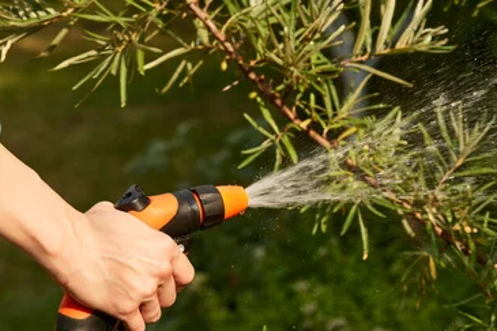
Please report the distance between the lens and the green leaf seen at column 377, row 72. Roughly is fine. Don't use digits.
One hundred thirteen centimetres.

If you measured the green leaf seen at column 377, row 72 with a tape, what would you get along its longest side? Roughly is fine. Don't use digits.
Five centimetres.

